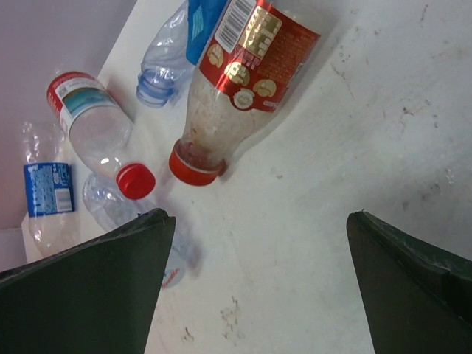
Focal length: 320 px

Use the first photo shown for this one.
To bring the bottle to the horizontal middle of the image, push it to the right.
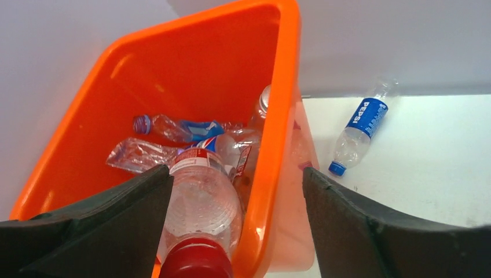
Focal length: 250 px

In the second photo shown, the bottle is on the right.
